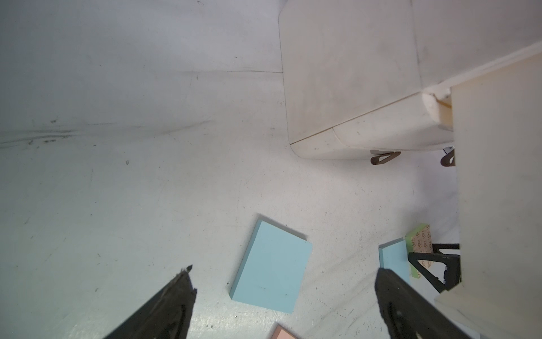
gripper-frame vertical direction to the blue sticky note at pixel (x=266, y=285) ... Down
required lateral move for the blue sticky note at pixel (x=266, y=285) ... Left
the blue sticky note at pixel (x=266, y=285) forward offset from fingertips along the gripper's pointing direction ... 7 centimeters
